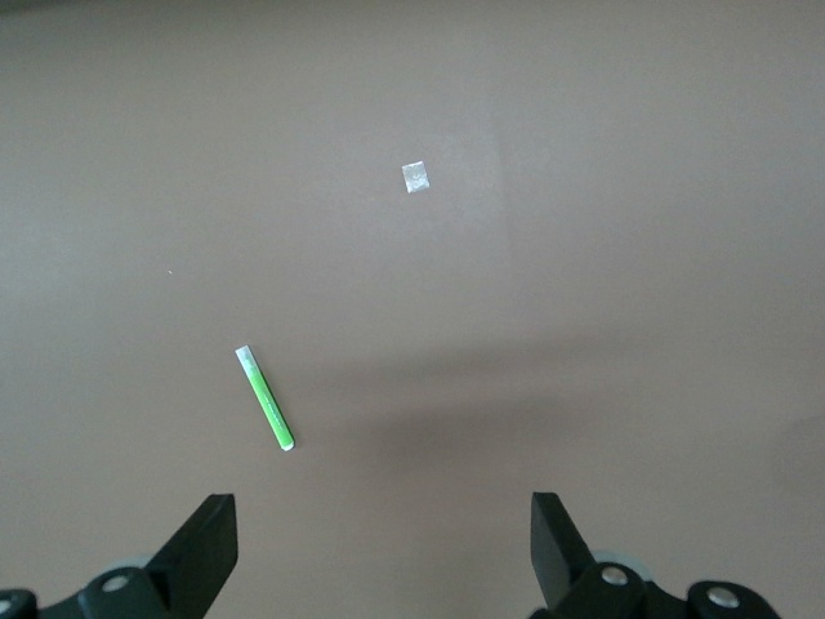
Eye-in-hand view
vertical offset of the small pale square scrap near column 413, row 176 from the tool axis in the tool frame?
Move 7.0 inches up.

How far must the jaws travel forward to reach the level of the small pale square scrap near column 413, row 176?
15.5 inches more.

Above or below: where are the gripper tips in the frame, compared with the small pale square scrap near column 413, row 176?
In the frame, the gripper tips are below the small pale square scrap near column 413, row 176.

